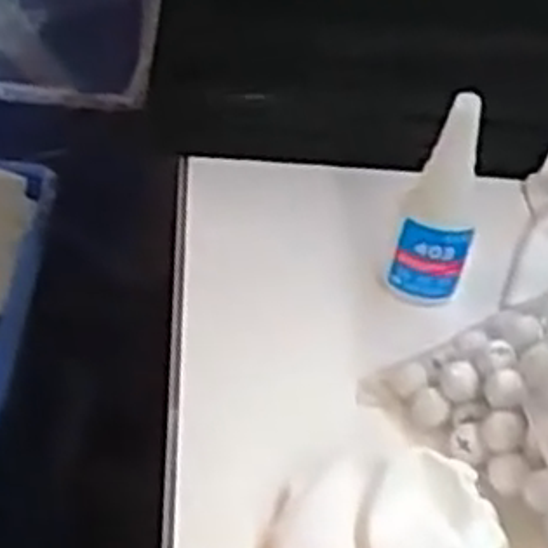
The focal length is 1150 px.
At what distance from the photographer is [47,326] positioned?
3.957 ft

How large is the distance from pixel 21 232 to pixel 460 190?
0.501m

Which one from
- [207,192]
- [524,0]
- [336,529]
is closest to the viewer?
[336,529]

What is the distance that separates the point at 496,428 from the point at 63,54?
115.4 cm

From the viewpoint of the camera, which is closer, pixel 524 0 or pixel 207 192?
pixel 524 0

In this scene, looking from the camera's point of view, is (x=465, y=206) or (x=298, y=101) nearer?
(x=465, y=206)

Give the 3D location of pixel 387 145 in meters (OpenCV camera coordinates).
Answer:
(0.057, -0.065, 0.586)

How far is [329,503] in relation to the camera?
1.392 feet

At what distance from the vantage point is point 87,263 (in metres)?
1.167

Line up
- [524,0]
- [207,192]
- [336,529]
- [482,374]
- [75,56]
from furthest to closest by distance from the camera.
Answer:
[75,56] > [207,192] > [524,0] > [482,374] > [336,529]

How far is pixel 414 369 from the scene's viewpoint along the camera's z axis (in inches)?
19.05

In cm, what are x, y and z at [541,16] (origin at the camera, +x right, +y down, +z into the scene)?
(12.2, -11.7, 53.9)

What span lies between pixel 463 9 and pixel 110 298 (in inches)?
28.07

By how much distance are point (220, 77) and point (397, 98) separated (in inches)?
3.43

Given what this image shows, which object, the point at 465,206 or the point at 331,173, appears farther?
the point at 331,173

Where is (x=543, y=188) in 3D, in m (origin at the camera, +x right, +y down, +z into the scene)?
(0.135, -0.043, 0.589)

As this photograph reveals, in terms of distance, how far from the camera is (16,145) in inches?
42.36

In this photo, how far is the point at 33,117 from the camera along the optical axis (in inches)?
42.06

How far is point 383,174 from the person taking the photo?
596 mm

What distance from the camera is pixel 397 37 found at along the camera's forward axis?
545 millimetres

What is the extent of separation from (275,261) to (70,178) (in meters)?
0.580

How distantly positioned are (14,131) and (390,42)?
598mm

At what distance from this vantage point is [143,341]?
46.93 inches
